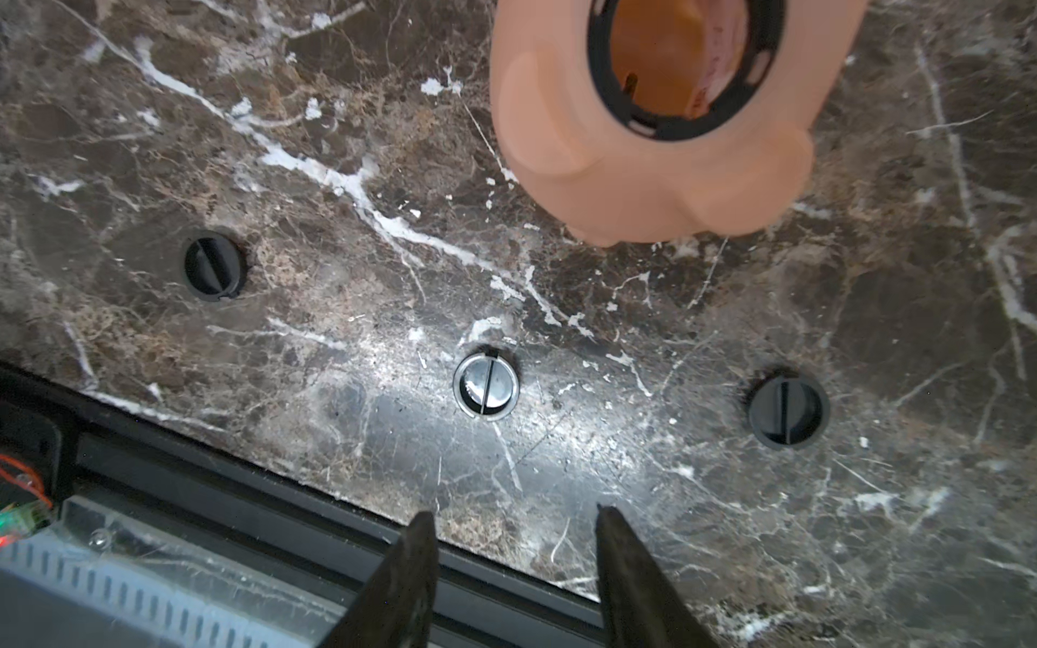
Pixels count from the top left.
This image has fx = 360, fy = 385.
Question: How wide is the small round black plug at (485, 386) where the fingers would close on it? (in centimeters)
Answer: About 3.6 cm.

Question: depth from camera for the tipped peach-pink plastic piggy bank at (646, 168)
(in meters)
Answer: About 0.092 m.

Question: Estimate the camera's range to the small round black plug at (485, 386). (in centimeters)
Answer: About 19.7 cm.

